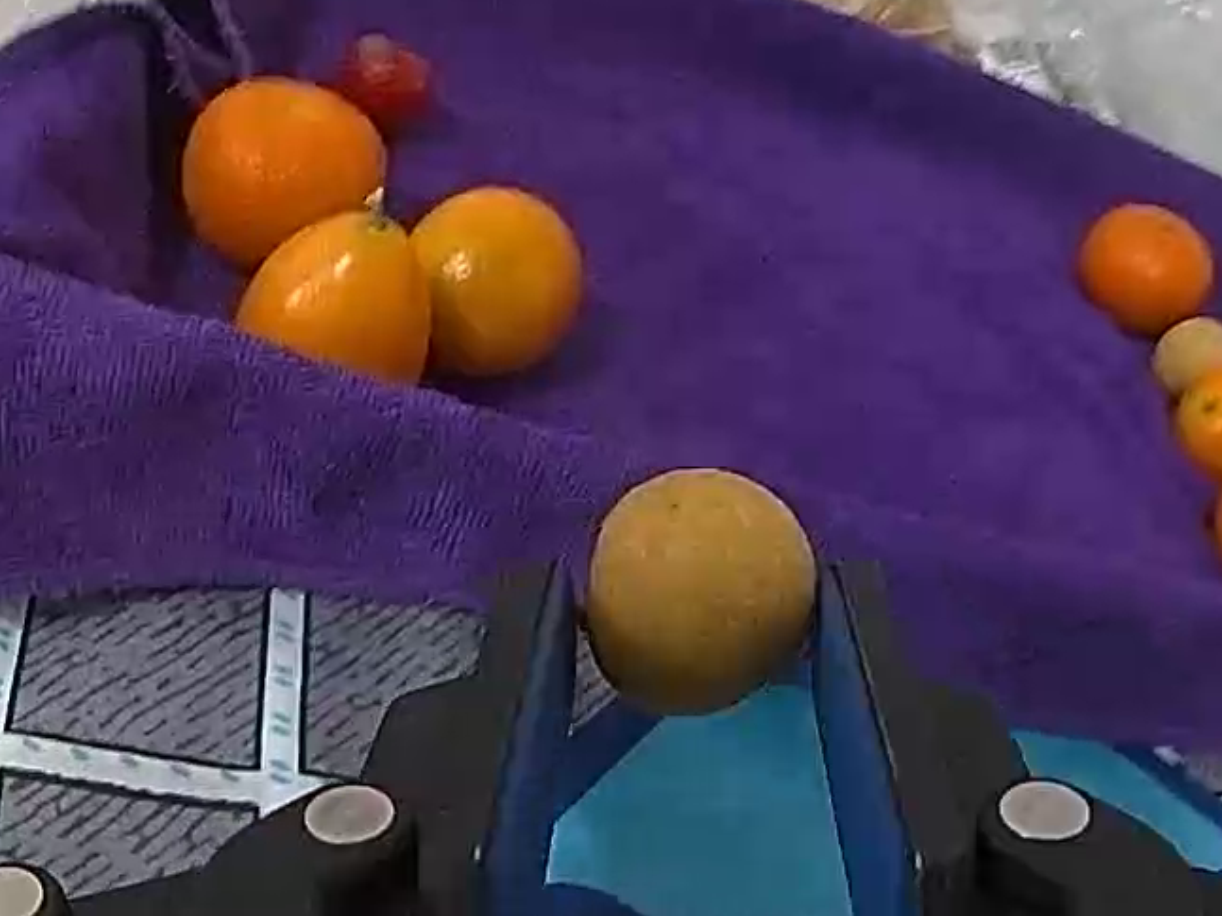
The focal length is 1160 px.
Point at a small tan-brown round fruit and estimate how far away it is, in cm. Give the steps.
Location: (701, 588)
Endpoints: (700, 471), (700, 712)
Apparent size = 712 - 471 = 241 px
Actual size: about 2.5 cm
Depth = focal length * actual size / apparent size = 1160 * 2.5 / 241 = 12.0 cm
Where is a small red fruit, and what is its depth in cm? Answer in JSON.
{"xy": [390, 78], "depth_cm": 24.8}
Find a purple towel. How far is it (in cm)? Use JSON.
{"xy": [711, 272], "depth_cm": 26.5}
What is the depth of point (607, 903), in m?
0.15
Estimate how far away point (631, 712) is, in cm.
17.4
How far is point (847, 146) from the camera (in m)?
0.34
